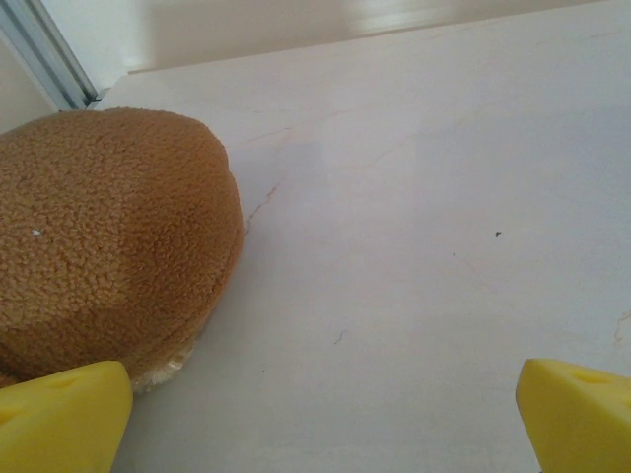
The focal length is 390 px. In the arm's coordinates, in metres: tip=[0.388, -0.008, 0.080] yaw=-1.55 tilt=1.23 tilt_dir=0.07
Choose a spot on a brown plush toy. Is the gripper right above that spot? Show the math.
Brown plush toy: at (109, 247)
Going straight down, the gripper lands at: (348, 459)
Error right in the image: about -0.063 m
Error up in the image: about 0.038 m
Image right, in the arm's axes = (cos(yaw), sin(yaw)) = (cos(-1.55), sin(-1.55)) = (0.021, -1.000)
Image up, in the arm's axes = (-sin(yaw), cos(yaw)) = (1.000, 0.021)
Move = error right * image right + error up * image up = -0.063 * (0.021, -1.000) + 0.038 * (1.000, 0.021) = (0.037, 0.064) m
Goal = tip + move = (0.388, -0.008) + (0.037, 0.064) = (0.425, 0.056) m
Length of the move = sqrt(0.037^2 + 0.064^2) = 0.074 m
Lined up (within 0.02 m)? 0.074 >= 0.02, so no
